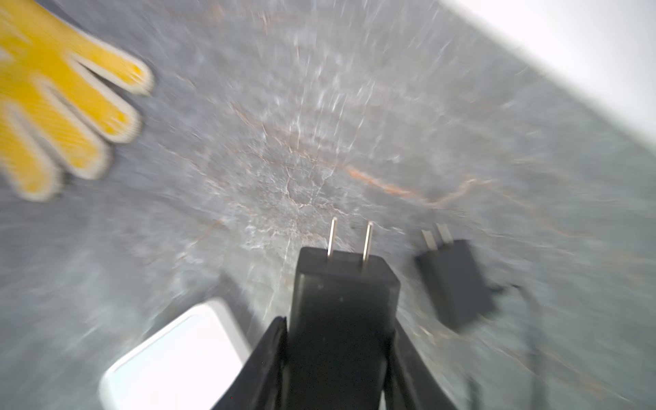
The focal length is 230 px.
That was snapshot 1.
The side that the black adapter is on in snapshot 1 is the right.
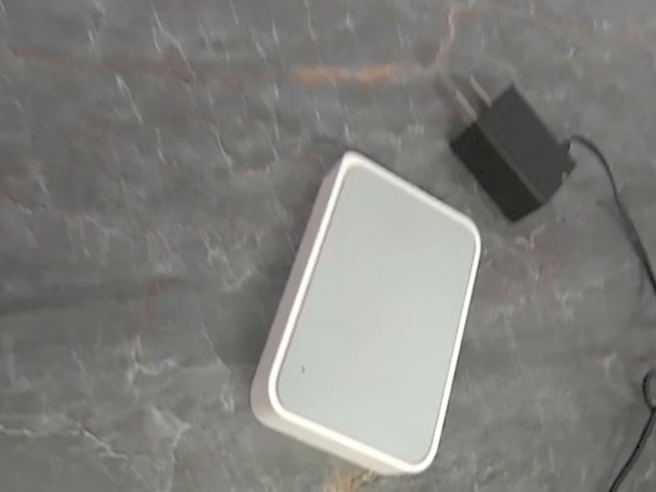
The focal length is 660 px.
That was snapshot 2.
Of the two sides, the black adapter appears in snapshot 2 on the right.
